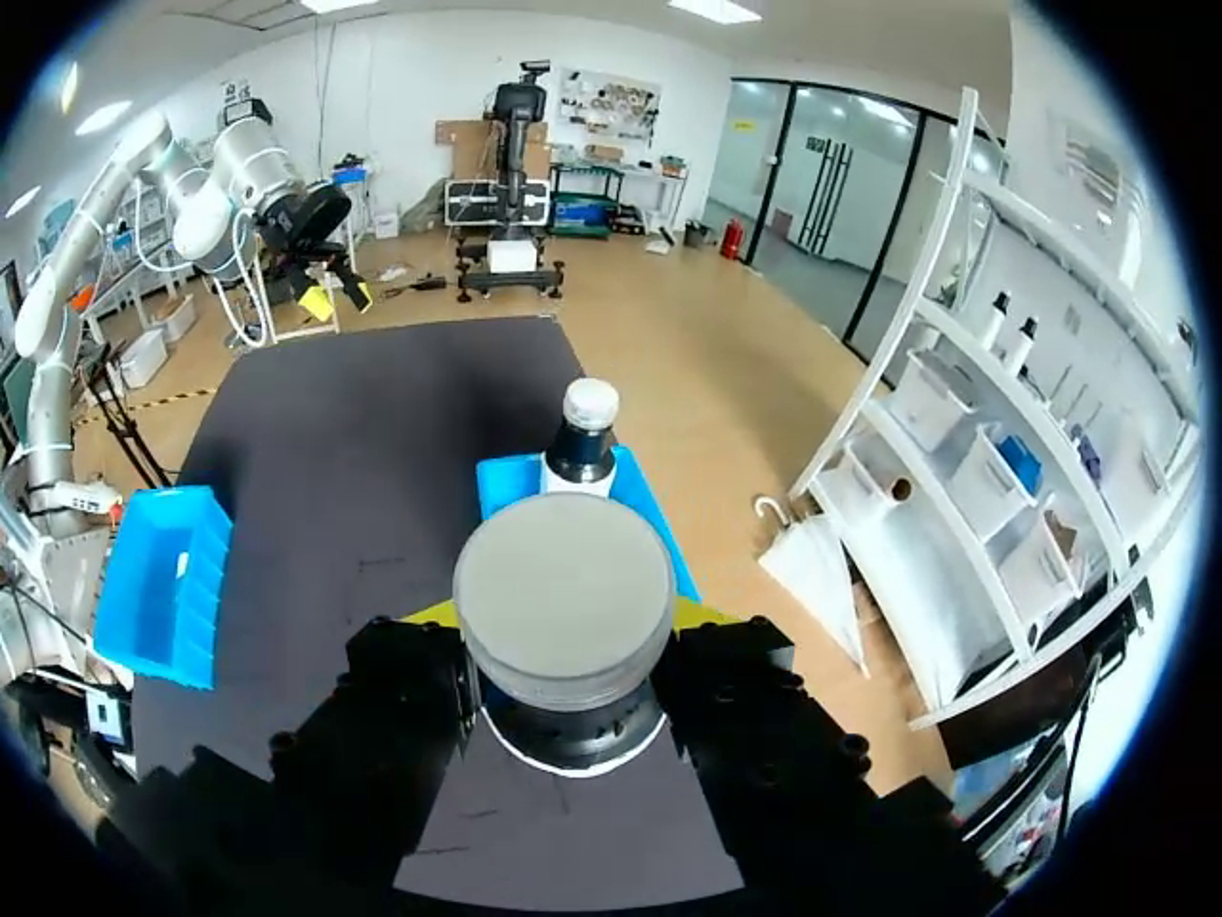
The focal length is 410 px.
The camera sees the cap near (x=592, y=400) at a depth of 29.3 centimeters.
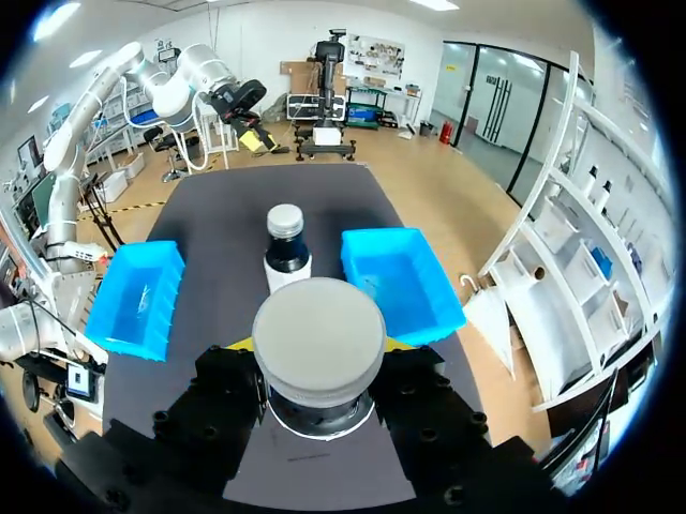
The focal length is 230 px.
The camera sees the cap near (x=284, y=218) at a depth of 24.6 centimeters.
